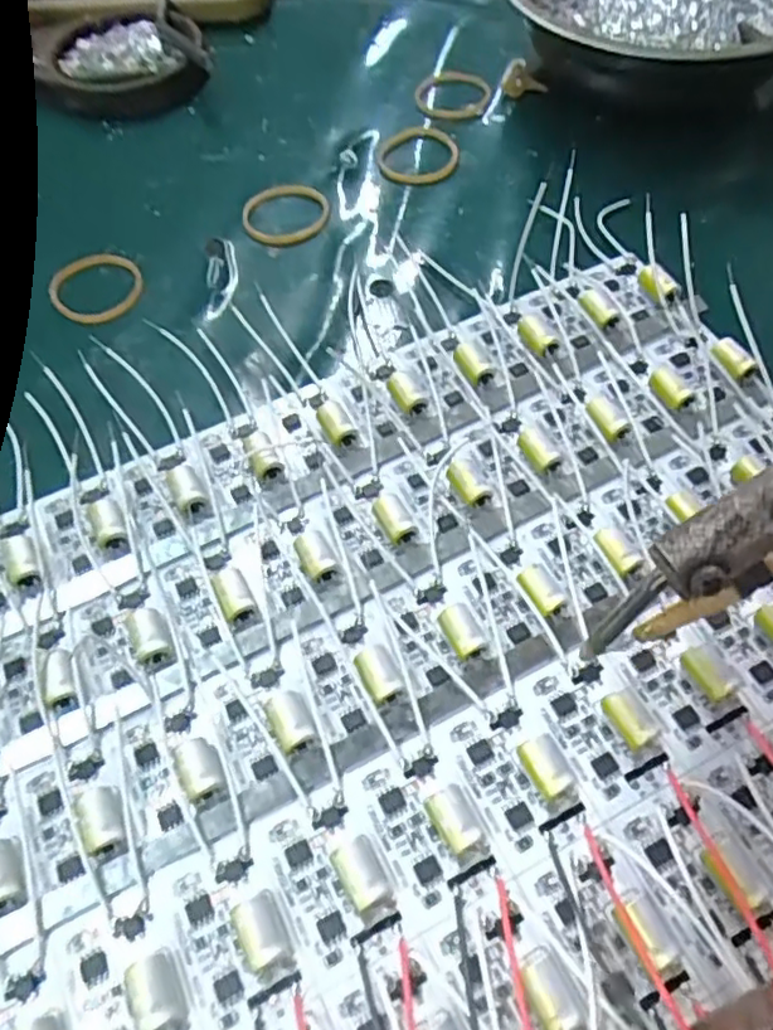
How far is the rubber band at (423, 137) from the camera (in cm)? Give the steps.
Edge pixels: (376, 156), (459, 156)
True size ~ 3.2 cm
Size in the image = 459 - 376 = 83 px
Focal length ~ 730 px
Depth = focal length * true size / size in the image = 730 * 3.2 / 83 = 28.1 cm
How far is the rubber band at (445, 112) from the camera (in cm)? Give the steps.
Edge pixels: (414, 96), (491, 96)
True size ~ 3.2 cm
Size in the image = 491 - 414 = 77 px
Depth = focal length * true size / size in the image = 730 * 3.2 / 77 = 30.3 cm
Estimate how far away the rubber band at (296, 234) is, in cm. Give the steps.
Edge pixels: (241, 215), (329, 215)
True size ~ 3.2 cm
Size in the image = 329 - 241 = 88 px
Depth = focal length * true size / size in the image = 730 * 3.2 / 88 = 26.5 cm
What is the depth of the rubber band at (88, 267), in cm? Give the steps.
Edge pixels: (47, 289), (143, 289)
True size ~ 3.3 cm
Size in the image = 143 - 47 = 96 px
Depth = focal length * true size / size in the image = 730 * 3.3 / 96 = 25.1 cm
